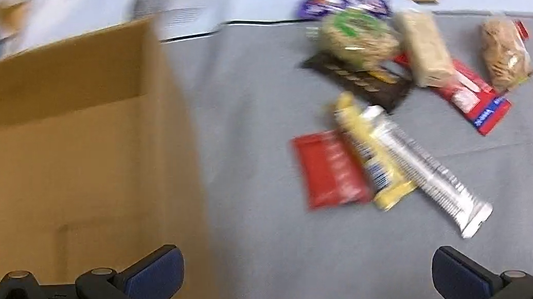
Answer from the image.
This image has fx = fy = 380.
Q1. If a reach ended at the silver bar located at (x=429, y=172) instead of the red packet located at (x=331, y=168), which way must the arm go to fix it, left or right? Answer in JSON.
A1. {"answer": "left"}

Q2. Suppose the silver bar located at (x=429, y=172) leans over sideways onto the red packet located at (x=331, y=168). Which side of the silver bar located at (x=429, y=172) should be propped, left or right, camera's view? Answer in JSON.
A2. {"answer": "left"}

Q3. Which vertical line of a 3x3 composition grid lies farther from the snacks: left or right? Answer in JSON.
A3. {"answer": "left"}

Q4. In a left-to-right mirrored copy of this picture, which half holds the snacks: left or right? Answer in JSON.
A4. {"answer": "left"}

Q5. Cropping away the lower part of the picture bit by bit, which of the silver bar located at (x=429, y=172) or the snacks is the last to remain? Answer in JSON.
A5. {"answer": "the snacks"}

